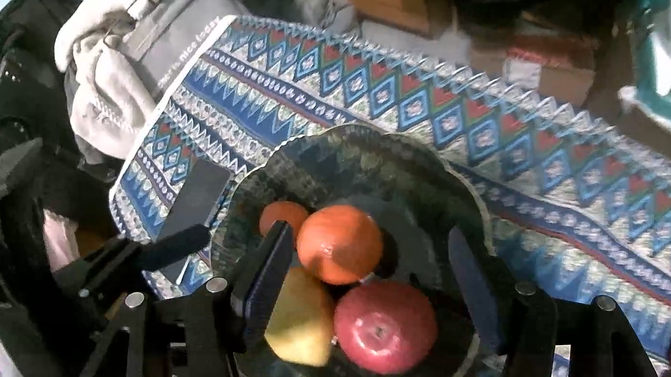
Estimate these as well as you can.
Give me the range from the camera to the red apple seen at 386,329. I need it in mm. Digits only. 165
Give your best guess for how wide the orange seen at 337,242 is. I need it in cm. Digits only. 6.3
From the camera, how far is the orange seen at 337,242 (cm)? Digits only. 20.8
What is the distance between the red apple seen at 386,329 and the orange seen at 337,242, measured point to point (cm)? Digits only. 7.2
